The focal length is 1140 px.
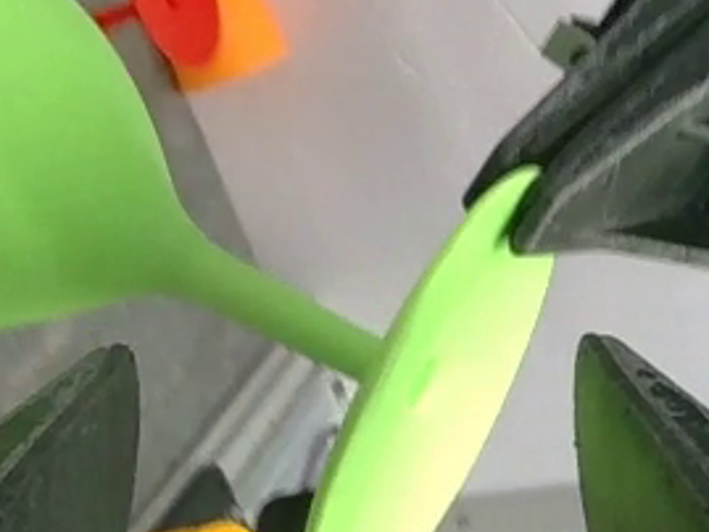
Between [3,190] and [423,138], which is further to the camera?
[423,138]

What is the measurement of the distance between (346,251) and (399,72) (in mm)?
158

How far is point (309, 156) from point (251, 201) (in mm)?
57

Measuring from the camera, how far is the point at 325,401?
93.8cm

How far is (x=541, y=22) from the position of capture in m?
0.79

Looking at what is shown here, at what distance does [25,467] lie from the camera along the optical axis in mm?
96

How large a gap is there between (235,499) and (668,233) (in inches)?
24.65

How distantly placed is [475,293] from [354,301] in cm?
76.3

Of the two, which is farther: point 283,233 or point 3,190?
point 283,233

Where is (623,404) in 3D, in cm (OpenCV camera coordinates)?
(2.7, 1.4, 11.4)

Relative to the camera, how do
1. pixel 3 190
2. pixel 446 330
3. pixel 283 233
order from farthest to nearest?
pixel 283 233
pixel 3 190
pixel 446 330

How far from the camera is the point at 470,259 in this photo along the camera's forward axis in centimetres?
16.3

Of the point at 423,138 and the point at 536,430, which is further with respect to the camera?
the point at 536,430

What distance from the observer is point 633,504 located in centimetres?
10.9

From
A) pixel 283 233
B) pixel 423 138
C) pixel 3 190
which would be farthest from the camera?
pixel 283 233

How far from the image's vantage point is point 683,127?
18.2 centimetres

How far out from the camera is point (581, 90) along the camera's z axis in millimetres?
171

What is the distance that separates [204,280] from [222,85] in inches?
25.78

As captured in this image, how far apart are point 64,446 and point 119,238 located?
0.10 metres

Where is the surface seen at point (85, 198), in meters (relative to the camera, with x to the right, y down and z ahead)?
(-0.046, -0.012, 0.198)

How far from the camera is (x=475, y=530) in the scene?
23.44 inches

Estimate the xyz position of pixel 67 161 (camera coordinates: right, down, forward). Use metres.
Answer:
(-0.049, -0.018, 0.196)

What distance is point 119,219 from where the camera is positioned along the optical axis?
201 millimetres
